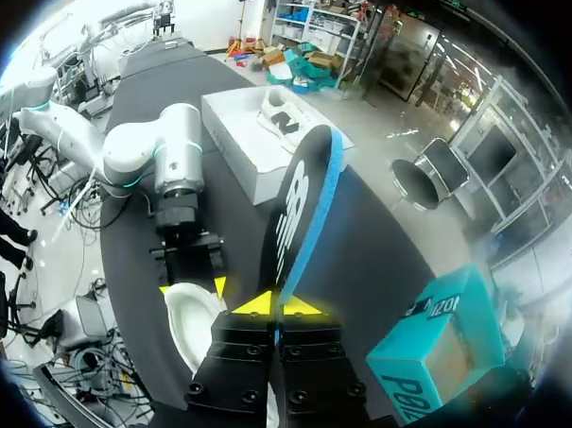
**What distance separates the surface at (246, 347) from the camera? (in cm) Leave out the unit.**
6.8

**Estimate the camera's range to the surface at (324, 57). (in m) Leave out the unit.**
2.361

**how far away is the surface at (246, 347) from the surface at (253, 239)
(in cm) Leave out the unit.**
33.1

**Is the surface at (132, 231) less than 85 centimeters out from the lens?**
yes

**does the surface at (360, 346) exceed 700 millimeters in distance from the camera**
no

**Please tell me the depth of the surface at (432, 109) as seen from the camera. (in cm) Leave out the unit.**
394.6

